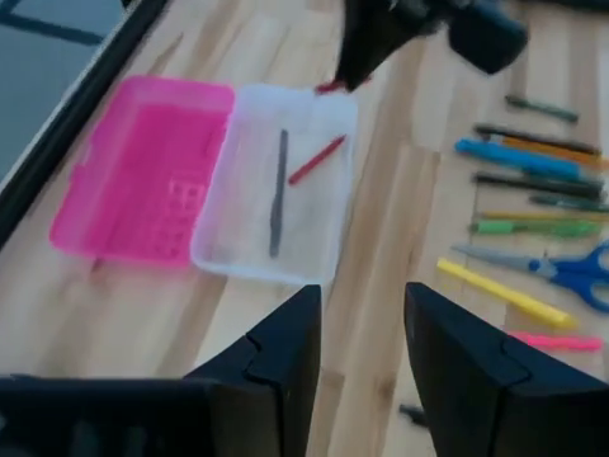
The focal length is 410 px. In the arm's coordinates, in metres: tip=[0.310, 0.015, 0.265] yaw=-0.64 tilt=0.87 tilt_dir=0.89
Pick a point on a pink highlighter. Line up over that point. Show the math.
Pink highlighter: pixel (585, 343)
Spot straight below the gripper: (323, 417)
Offset right in the picture ≈ 0.236 m
Offset up in the picture ≈ 0.060 m
Picture right, in the arm's axes = (cos(yaw), sin(yaw)) = (cos(-0.64), sin(-0.64)) = (0.802, -0.597)
Picture up, in the arm's axes = (-sin(yaw), cos(yaw)) = (0.597, 0.802)
Move = offset right × picture right + offset up × picture up = 0.236 × (0.802, -0.597) + 0.060 × (0.597, 0.802) = (0.225, -0.093) m
Target = tip + move = (0.310, 0.015) + (0.225, -0.093) = (0.535, -0.078) m
Length of the move = √(0.225² + (-0.093)²) = 0.243 m
Lined up already (within 0.02 m)? 0.243 ≥ 0.02, so no
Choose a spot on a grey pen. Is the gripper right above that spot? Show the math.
Grey pen: pixel (275, 222)
Spot straight below the gripper: (323, 417)
Offset right in the picture ≈ -0.050 m
Offset up in the picture ≈ 0.180 m
Picture right, in the arm's axes = (cos(yaw), sin(yaw)) = (cos(-0.64), sin(-0.64)) = (0.802, -0.597)
Picture up, in the arm's axes = (-sin(yaw), cos(yaw)) = (0.597, 0.802)
Move = offset right × picture right + offset up × picture up = -0.050 × (0.802, -0.597) + 0.180 × (0.597, 0.802) = (0.067, 0.174) m
Target = tip + move = (0.310, 0.015) + (0.067, 0.174) = (0.377, 0.189) m
Length of the move = √(0.067² + 0.174²) = 0.186 m
Lined up (within 0.02 m)? 0.186 ≥ 0.02, so no
